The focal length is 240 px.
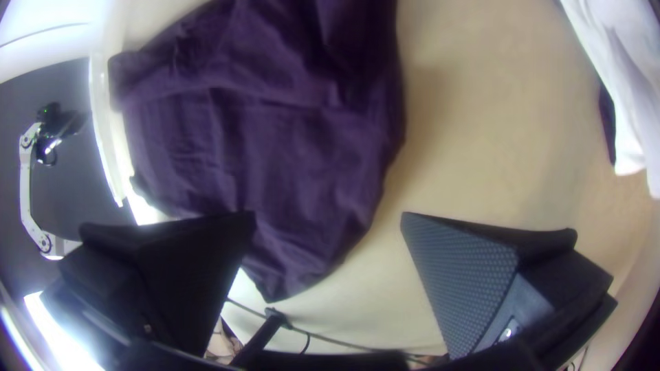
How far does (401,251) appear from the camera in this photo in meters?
0.208

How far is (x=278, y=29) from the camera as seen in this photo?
16.4 cm

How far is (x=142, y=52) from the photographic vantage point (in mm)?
279

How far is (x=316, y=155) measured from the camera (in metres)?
0.207

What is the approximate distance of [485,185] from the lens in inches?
6.29

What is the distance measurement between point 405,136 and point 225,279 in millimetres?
154

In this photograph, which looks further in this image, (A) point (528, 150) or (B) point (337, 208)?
(B) point (337, 208)

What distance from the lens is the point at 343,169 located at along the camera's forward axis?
0.200 meters

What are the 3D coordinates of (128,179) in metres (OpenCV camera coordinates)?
(-0.573, 0.063, 0.486)

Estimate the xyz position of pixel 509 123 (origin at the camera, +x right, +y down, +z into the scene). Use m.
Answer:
(0.134, -0.026, 0.139)

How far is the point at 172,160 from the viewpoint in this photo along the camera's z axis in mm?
313

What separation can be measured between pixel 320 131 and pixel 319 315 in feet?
0.903

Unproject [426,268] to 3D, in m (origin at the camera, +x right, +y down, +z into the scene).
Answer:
(0.037, 0.043, 0.079)

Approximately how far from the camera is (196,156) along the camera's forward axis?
28.2 cm

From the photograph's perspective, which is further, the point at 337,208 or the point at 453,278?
the point at 337,208

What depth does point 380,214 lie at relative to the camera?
0.205 m

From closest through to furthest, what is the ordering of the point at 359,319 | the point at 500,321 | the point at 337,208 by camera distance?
the point at 500,321 < the point at 337,208 < the point at 359,319

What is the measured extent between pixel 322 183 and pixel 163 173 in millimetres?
310

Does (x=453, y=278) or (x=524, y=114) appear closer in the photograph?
(x=453, y=278)

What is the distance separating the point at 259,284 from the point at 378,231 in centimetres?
21.6

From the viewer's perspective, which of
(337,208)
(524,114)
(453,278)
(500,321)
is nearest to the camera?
(500,321)

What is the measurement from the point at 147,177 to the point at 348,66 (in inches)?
18.39

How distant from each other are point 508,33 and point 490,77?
0.040 meters
